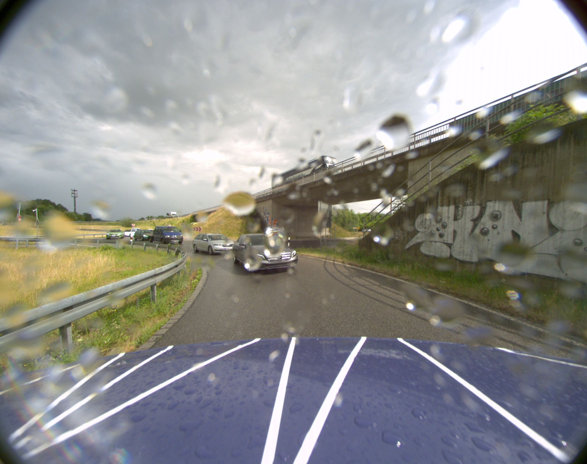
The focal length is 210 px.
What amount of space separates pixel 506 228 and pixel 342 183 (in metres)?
14.7

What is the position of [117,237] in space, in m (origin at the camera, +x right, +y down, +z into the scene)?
(-26.10, 0.46, 30.37)

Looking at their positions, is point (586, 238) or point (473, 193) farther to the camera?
point (473, 193)

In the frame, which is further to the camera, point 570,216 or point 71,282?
point 71,282

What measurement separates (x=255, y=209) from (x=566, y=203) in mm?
30933

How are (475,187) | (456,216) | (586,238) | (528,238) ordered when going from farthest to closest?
(456,216) → (475,187) → (528,238) → (586,238)

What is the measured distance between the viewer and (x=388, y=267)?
8444 millimetres

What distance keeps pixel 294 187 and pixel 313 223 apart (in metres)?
11.1

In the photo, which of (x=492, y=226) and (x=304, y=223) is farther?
(x=304, y=223)

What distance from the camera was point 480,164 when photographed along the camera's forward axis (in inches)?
240

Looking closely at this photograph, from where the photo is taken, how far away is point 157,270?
9.31 meters

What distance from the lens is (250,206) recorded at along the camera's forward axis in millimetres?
32494

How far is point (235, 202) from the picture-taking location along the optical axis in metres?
38.5

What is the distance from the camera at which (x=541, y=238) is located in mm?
4778

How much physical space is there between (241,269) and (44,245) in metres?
26.5

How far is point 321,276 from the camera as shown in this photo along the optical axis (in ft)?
23.7

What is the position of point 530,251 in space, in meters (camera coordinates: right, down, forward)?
(5.70, 0.41, 4.97)

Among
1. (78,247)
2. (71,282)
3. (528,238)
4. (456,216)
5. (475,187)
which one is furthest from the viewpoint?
(78,247)

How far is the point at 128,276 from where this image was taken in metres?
8.22

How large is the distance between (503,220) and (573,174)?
60.2 inches

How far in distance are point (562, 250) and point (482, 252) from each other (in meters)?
1.63

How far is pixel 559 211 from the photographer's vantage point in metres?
4.48

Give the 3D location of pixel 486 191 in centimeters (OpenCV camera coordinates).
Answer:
(552, -123, 592)
